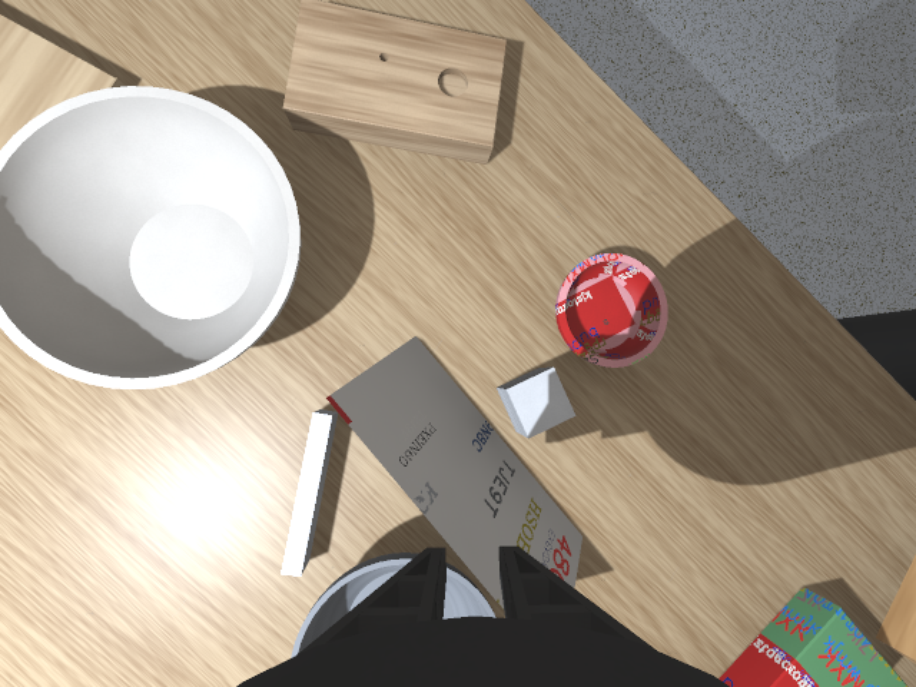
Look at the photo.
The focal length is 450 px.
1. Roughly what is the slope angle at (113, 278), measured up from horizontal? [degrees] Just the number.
44
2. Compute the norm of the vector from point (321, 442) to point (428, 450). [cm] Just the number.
5.0
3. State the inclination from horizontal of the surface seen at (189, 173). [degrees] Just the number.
47
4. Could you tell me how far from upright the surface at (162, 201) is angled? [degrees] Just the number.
48
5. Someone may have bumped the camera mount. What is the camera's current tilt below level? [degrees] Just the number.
83
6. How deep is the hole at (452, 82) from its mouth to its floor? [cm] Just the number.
0.4
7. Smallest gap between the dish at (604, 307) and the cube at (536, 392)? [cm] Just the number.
1.4
